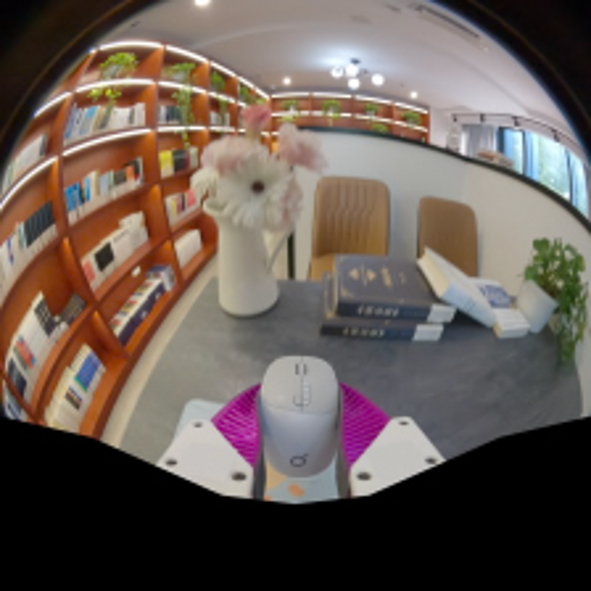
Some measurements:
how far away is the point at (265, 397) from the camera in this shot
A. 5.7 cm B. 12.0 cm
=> B.
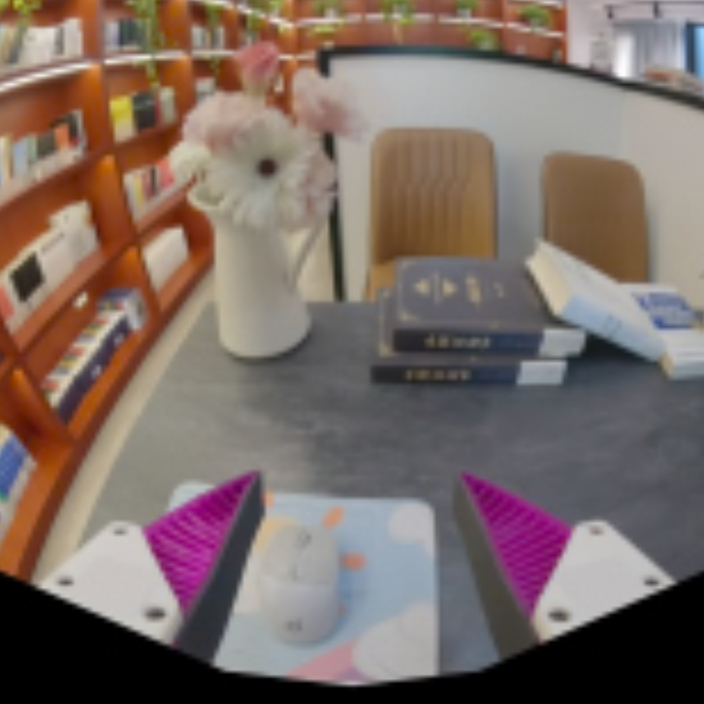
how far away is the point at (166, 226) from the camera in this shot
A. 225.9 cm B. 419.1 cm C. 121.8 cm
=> A.
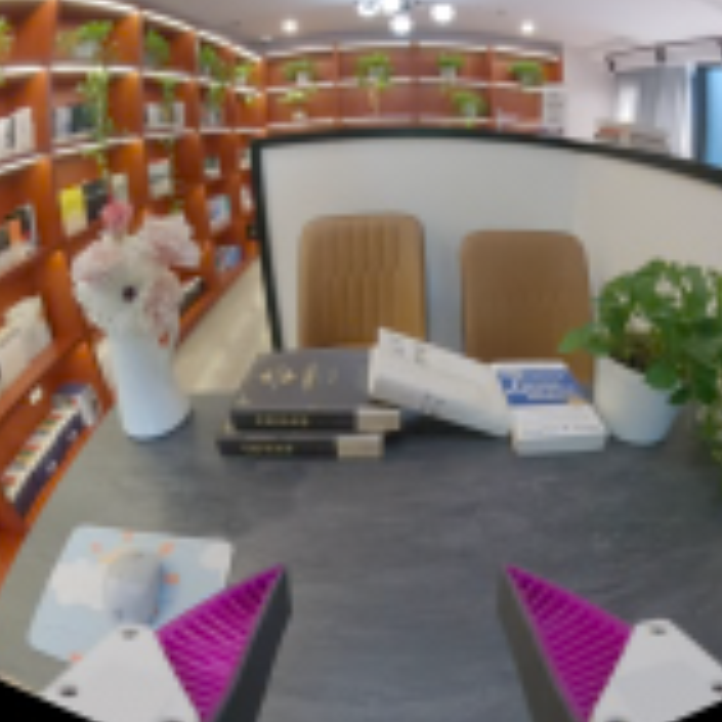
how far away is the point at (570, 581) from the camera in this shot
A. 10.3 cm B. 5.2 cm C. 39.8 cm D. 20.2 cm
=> C.
